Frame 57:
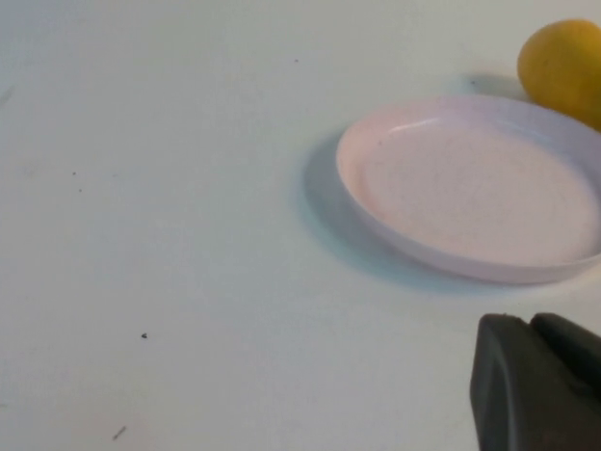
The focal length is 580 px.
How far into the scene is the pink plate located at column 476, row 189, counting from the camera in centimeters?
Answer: 37.3
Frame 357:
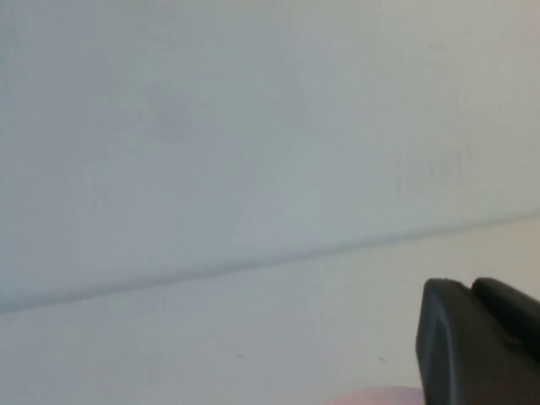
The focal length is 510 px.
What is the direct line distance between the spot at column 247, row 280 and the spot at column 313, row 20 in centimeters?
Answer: 36.3
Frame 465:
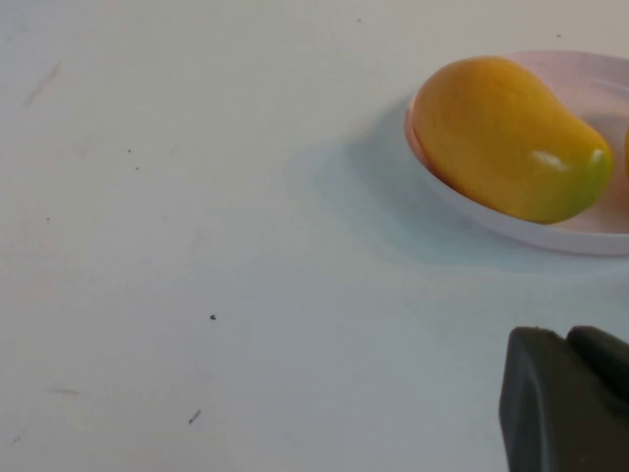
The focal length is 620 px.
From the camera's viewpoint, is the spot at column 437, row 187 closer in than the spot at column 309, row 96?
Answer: yes
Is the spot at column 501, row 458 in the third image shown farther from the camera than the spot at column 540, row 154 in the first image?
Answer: no
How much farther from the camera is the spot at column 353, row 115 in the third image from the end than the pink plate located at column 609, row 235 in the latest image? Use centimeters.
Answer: 16.4
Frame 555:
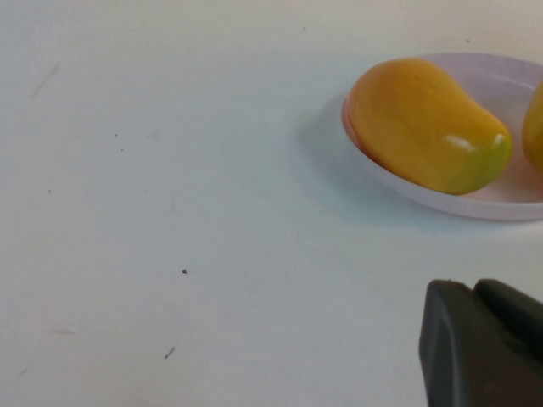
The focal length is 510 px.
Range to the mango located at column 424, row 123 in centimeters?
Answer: 28.3
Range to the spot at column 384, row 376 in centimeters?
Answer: 23.2
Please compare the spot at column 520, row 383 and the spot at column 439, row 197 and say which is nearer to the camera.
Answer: spot at column 520, row 383
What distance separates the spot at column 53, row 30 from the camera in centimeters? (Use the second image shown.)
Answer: 57.5
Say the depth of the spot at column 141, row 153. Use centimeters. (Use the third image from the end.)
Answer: 65.5
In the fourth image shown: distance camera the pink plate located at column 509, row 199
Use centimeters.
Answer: 30.7
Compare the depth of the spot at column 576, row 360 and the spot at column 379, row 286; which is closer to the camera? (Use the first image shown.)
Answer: spot at column 576, row 360
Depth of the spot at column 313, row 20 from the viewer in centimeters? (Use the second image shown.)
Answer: 63.5
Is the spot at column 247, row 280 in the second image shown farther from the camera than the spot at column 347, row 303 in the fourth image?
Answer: yes
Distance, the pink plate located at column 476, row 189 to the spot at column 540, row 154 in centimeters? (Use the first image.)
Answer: 6.7
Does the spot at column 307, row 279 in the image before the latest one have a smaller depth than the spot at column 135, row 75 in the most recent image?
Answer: yes
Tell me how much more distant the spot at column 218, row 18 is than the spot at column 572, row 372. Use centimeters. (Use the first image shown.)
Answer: 51.5
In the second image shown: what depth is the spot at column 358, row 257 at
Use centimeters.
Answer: 76.3
